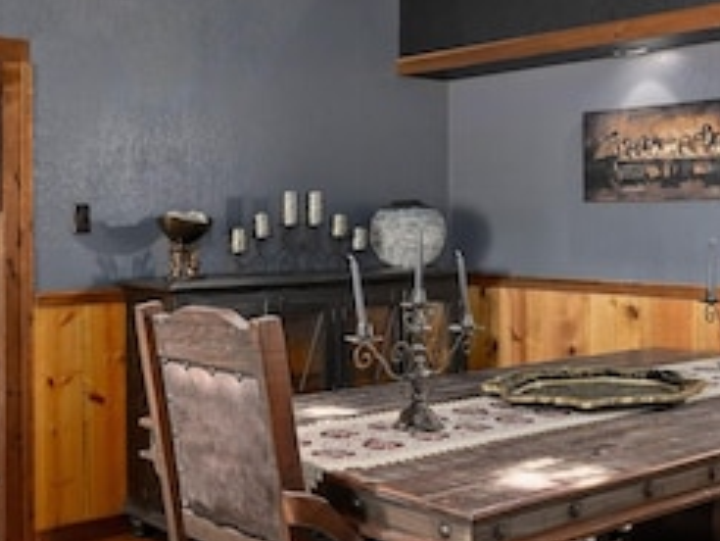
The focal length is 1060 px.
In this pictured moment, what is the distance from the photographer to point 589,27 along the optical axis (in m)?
4.58

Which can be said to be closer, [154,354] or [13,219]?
[154,354]

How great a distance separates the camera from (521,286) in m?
5.42

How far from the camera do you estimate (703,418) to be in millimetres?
2759

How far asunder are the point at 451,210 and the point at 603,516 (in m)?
3.62

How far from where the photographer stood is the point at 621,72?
16.3 ft

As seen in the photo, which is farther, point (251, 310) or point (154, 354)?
point (251, 310)

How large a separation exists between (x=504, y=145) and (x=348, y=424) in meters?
3.13

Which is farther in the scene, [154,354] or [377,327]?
[377,327]

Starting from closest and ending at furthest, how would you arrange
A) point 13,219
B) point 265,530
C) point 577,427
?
point 265,530, point 577,427, point 13,219

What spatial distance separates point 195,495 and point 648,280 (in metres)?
3.06

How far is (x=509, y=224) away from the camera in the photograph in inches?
216

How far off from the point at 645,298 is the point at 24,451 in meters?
2.76

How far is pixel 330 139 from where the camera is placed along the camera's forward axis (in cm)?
516

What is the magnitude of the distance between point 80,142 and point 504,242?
2289mm

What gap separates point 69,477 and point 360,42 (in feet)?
8.21

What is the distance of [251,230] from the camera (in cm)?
482

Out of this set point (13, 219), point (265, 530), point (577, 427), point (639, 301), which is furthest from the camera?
point (639, 301)

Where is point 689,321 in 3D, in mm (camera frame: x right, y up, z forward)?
(1408, -217, 4717)

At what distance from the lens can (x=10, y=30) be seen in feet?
13.4

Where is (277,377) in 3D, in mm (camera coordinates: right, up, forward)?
(-162, -205, 2053)

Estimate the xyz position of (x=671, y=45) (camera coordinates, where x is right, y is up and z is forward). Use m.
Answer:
(1.34, 0.98, 4.68)

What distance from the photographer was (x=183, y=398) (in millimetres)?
2330
